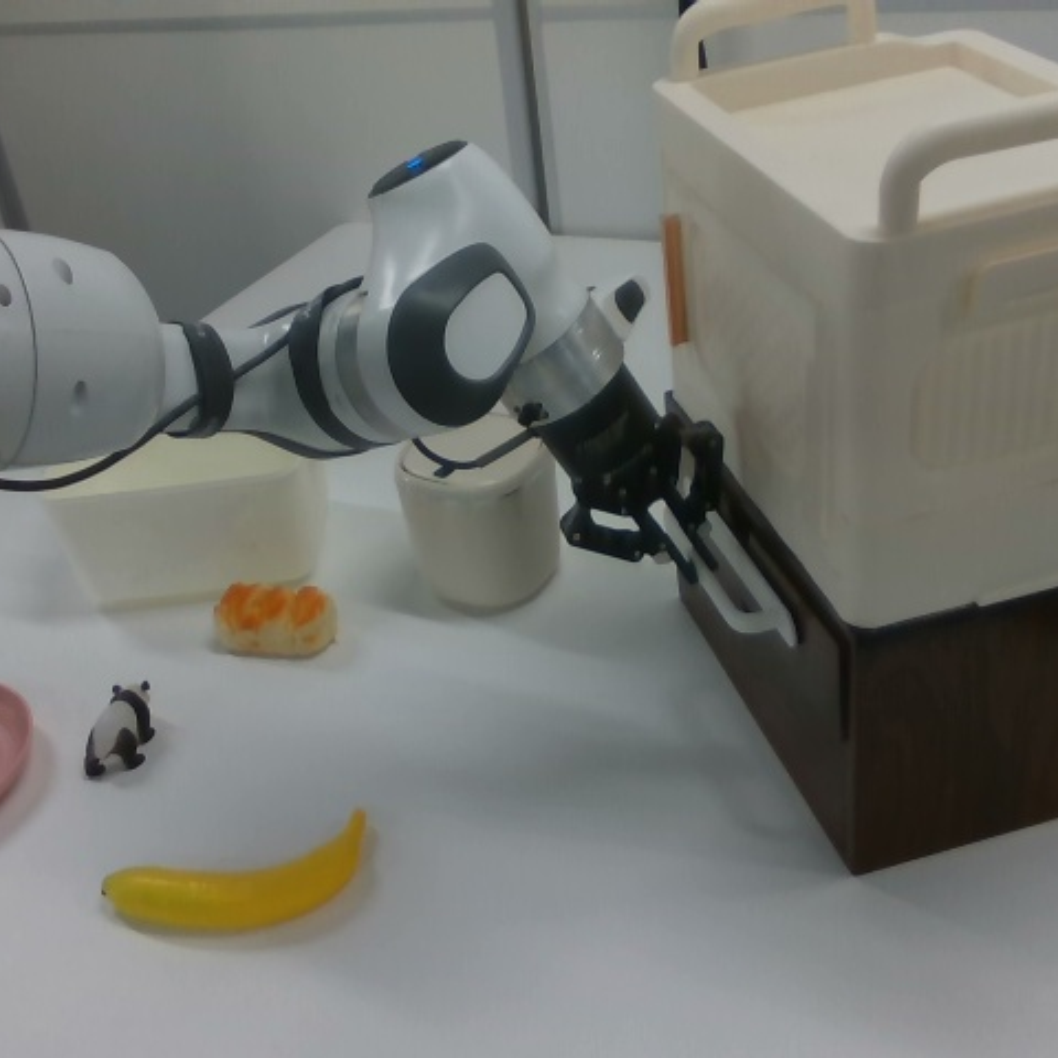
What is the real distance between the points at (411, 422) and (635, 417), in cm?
17.7
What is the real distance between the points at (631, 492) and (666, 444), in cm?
4.0
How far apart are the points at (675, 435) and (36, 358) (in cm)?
45.9
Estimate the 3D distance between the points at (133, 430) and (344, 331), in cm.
17.1
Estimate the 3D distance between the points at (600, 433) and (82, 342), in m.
0.373
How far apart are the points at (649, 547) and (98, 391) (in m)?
0.456
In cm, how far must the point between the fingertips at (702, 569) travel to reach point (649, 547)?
5.1
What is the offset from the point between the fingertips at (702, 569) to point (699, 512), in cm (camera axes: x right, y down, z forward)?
-0.6, -4.1, -3.0
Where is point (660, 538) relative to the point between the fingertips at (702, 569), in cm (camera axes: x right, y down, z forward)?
-3.4, -2.3, -3.3
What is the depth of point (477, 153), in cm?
79.1
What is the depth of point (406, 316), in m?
0.739
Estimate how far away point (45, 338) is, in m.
0.572
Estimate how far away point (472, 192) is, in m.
0.779
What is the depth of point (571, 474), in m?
0.898
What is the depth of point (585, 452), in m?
0.872
